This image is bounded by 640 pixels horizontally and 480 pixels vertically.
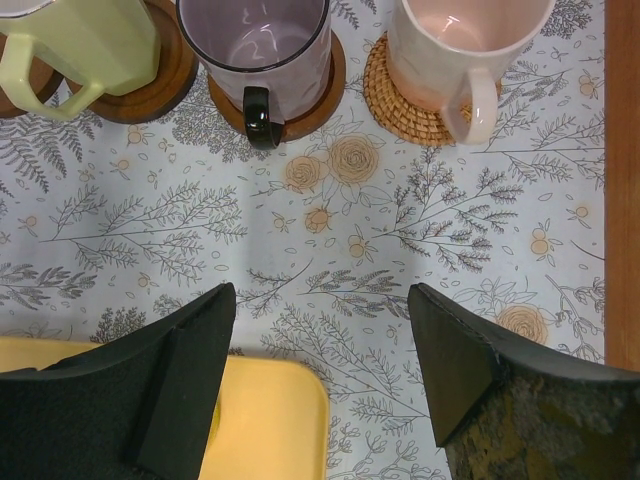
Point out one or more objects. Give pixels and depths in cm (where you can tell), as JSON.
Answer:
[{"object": "coaster", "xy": [325, 108], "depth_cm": 30.1}, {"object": "grey-purple cup", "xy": [255, 44], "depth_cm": 29.8}, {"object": "pink cup", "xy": [465, 44]}]

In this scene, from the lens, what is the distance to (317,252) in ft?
0.99

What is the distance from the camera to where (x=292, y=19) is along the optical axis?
0.921 ft

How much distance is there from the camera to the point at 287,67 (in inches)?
8.65

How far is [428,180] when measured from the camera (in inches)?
11.94

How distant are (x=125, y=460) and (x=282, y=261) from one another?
0.768ft

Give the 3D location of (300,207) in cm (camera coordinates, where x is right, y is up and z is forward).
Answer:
(-1.8, 2.9, 30.6)

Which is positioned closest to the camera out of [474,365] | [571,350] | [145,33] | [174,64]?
[474,365]

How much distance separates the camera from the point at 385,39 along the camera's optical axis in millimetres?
306

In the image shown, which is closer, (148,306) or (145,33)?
(145,33)

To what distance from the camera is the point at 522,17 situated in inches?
9.12

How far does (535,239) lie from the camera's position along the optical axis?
0.971 ft

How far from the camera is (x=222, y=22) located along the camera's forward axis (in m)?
0.26

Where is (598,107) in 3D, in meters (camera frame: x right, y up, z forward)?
(0.215, 0.107, 0.302)

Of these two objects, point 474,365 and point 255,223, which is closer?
point 474,365

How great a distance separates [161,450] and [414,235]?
24.6 centimetres

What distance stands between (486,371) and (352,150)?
0.25 metres

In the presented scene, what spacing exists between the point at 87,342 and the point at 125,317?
34 mm
